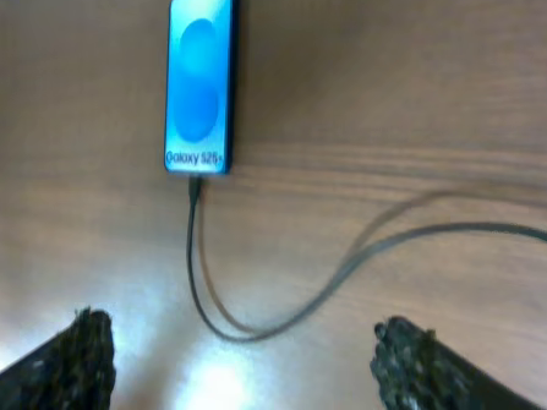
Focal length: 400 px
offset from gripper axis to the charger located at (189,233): 2.3 inches left; 4.6 inches down.
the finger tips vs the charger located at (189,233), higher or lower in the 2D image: Lower.
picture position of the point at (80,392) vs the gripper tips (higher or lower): Lower.
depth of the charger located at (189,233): 14.2 inches.
